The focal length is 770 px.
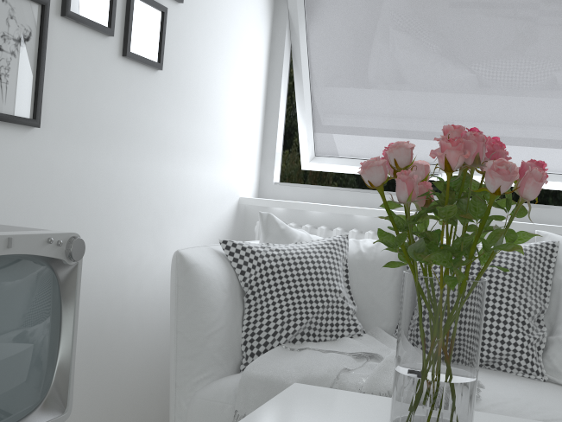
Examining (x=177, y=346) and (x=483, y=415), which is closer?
(x=483, y=415)

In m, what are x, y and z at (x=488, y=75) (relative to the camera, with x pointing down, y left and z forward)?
(-0.57, -0.88, 3.22)

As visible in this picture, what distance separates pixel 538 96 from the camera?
319cm

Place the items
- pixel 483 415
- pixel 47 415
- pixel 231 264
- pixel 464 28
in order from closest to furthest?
pixel 47 415 < pixel 483 415 < pixel 231 264 < pixel 464 28

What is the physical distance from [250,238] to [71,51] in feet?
4.58

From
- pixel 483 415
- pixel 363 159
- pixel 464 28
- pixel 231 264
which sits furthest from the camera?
pixel 363 159

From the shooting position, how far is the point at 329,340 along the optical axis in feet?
8.04

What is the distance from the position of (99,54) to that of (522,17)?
1.77 m

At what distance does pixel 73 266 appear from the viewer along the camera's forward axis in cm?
141

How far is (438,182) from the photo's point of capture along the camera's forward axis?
4.70 feet

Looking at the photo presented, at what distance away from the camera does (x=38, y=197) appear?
76.0 inches

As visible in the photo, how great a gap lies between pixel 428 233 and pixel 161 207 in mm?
1281

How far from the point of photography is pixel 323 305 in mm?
2404

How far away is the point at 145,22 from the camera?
2325mm

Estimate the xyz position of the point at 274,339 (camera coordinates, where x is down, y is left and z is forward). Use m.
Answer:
(0.39, 0.02, 2.34)

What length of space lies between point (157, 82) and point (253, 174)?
0.93m

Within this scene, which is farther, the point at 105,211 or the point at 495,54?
the point at 495,54

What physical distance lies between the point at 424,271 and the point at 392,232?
5.11ft

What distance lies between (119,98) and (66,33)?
297 mm

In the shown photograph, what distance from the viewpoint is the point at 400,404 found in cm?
144

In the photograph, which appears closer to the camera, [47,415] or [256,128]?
[47,415]

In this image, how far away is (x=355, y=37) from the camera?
3.33m

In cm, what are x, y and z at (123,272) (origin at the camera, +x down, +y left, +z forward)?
(19, 47, 235)
